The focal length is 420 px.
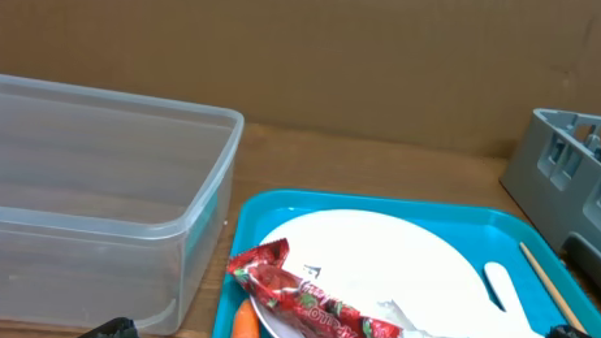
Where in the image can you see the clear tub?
(56, 204)

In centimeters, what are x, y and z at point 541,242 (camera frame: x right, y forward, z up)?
(24.5, 40.1, -7.4)

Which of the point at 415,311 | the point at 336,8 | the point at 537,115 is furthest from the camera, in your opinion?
the point at 336,8

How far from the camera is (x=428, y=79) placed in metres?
0.572

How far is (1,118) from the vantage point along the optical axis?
406mm

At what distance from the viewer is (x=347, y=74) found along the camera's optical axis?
1.895 feet

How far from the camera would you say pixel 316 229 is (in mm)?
380

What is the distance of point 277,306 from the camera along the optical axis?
271 mm

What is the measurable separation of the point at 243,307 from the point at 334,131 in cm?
37.1

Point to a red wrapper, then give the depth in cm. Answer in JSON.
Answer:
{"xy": [314, 308], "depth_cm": 25.6}

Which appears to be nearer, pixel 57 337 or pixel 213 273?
pixel 57 337

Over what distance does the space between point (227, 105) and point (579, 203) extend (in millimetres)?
456

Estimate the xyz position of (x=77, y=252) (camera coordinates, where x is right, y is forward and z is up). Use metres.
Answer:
(-0.124, 0.247, -0.047)

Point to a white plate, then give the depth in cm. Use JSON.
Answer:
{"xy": [373, 263], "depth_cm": 35.6}

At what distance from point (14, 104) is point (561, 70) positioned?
0.630 metres

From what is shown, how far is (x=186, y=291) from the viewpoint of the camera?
0.287m

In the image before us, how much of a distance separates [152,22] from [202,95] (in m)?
0.107

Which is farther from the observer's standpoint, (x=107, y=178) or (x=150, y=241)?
(x=107, y=178)

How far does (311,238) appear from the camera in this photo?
373 mm

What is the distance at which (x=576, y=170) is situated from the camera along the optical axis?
408mm
